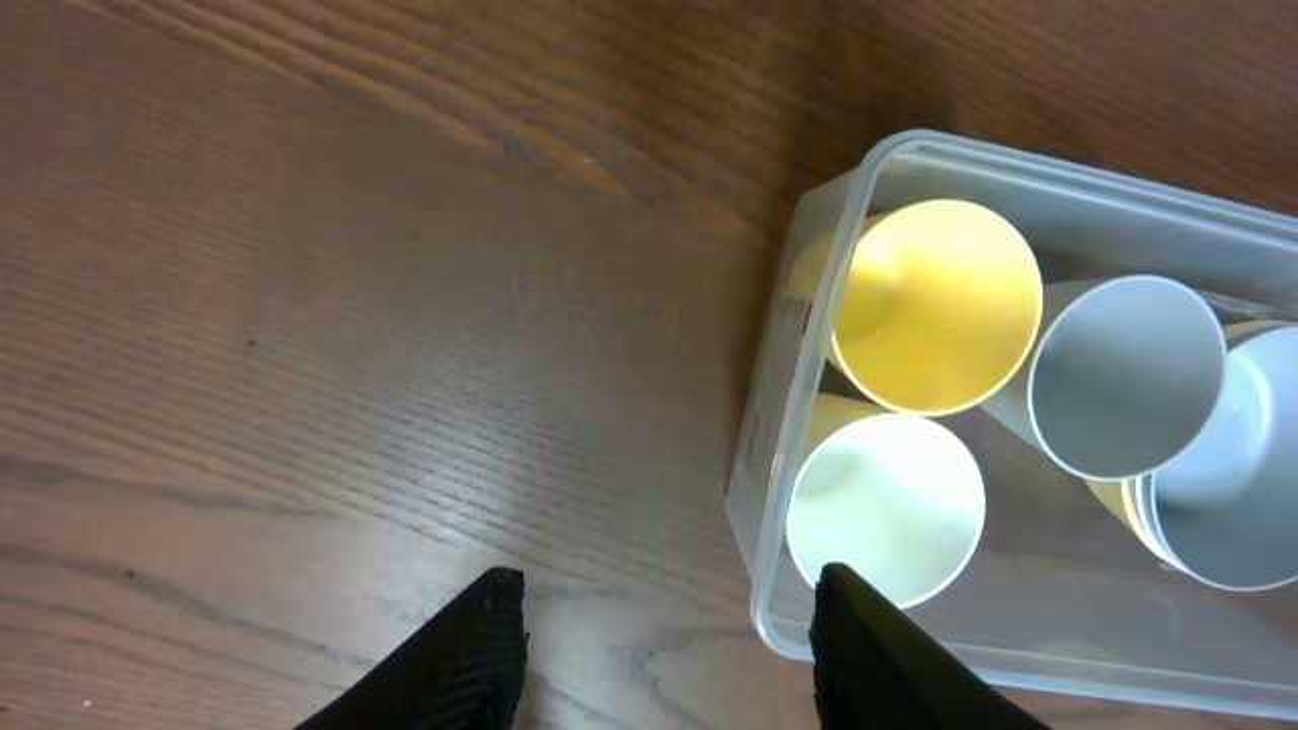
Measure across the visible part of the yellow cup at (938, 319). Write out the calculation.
Real size ≈ 7.4 cm
Opposite edges: (915, 413), (967, 204)
Apparent size = √((967 − 915)² + (413 − 204)²) = 215 px
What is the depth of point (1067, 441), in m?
0.257
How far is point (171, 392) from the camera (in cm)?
28.6
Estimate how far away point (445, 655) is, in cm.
6.7
